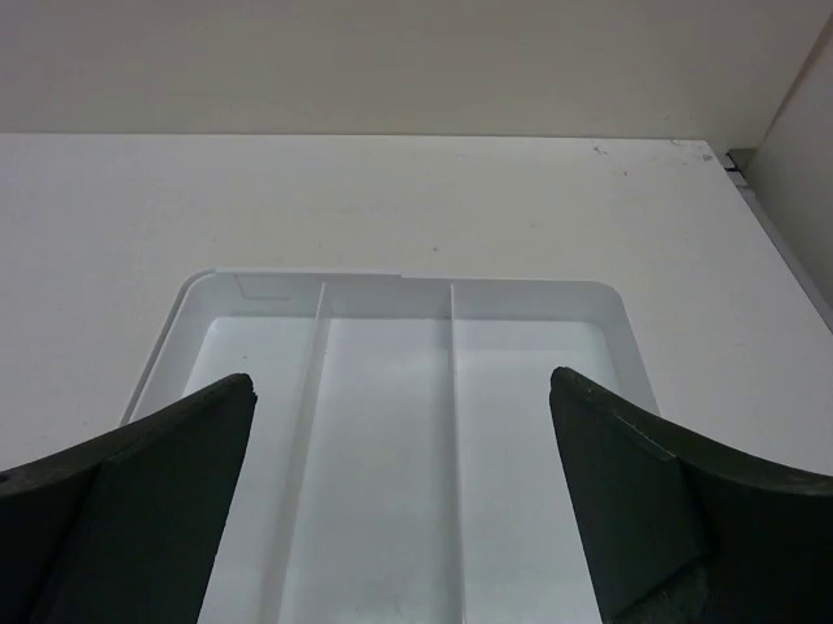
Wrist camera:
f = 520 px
**Question:** Distance between end-effector fingertips and the white tray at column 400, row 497? Reply in plain English.
**Answer:** Straight-line range from the fingertips to the white tray: 133 millimetres.

